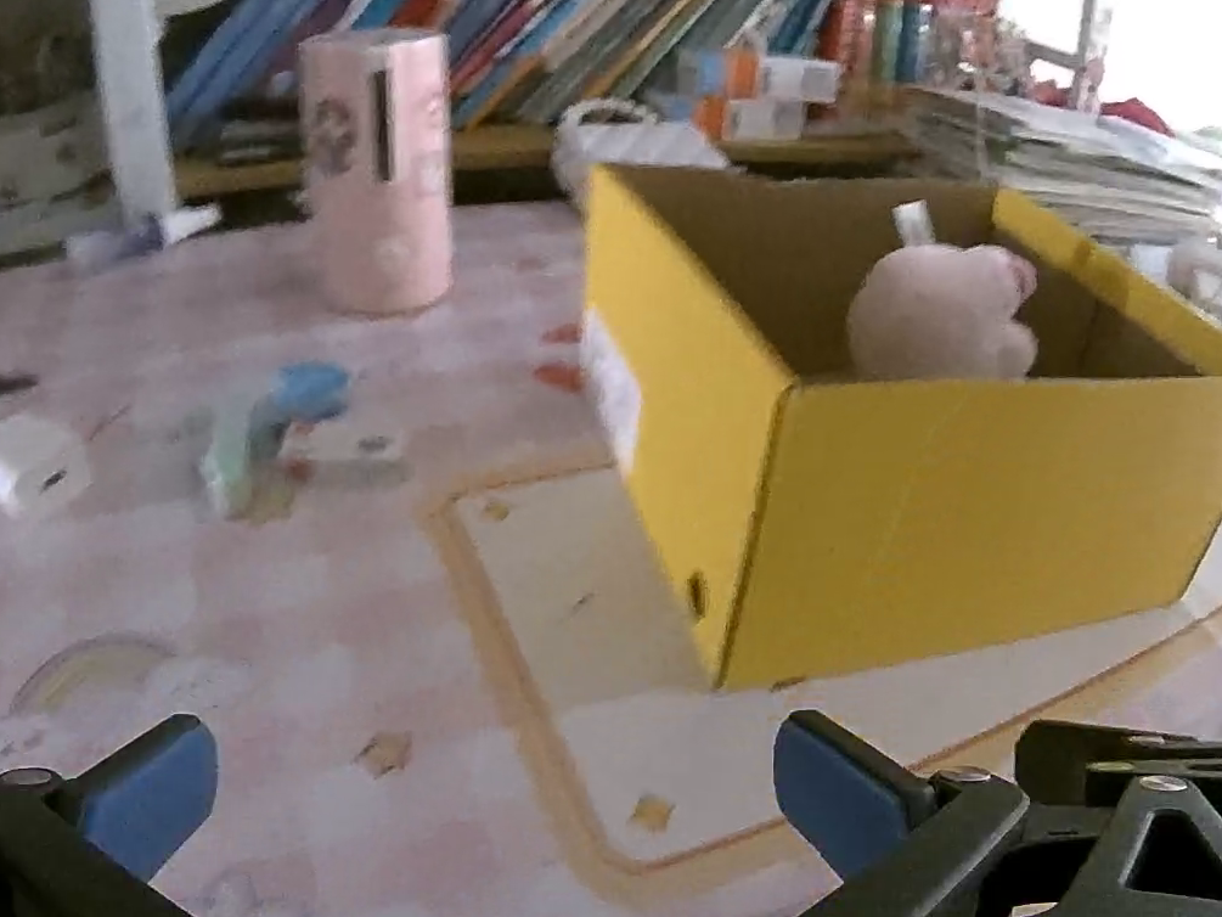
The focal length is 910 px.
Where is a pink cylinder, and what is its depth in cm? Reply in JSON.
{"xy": [370, 89], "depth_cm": 45.1}
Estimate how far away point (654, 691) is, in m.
0.30
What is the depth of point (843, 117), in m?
0.81
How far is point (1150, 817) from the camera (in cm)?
7.3
